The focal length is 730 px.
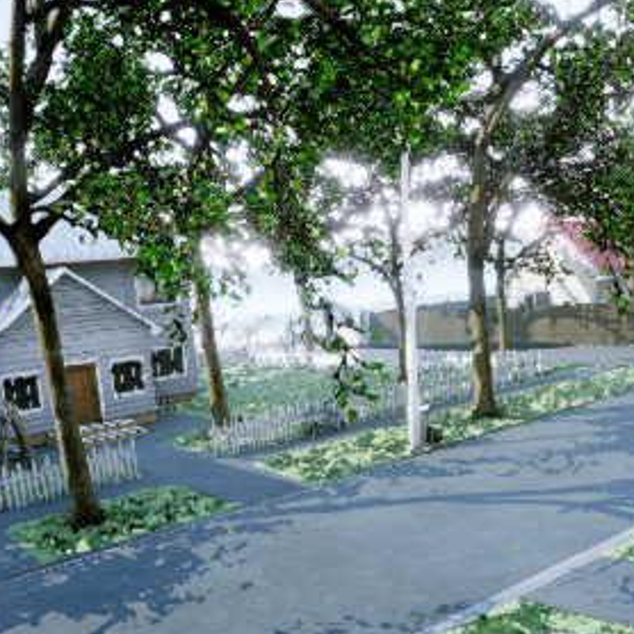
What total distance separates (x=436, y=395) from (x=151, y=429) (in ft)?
33.7

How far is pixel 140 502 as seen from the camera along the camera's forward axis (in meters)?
16.5

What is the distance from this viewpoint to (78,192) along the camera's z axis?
12012mm

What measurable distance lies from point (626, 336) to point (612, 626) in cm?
3387

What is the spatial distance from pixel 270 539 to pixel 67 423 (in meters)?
4.96

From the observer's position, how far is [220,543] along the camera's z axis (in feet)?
44.6

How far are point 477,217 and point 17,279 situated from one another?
16.1 meters

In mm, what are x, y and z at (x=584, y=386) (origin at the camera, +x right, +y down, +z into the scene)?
(9645, 2815, 28136)

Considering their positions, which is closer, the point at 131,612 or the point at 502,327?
the point at 131,612

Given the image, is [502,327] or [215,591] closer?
[215,591]

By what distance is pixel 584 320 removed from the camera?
42640 millimetres

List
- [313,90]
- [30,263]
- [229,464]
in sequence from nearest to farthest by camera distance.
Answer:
[30,263]
[313,90]
[229,464]

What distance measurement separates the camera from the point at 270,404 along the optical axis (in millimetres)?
28604

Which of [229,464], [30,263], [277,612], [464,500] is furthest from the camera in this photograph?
[229,464]

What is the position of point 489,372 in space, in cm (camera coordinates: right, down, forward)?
(526, 195, 2376)

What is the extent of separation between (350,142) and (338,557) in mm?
16934

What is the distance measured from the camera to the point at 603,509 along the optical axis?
14.4m

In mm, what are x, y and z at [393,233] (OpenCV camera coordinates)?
(2912, -3076, 31617)

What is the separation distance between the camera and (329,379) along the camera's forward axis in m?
35.1

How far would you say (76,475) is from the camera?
14758 mm

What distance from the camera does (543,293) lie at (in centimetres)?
4831

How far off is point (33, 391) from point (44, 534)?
1022 cm

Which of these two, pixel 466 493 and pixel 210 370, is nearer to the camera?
pixel 466 493
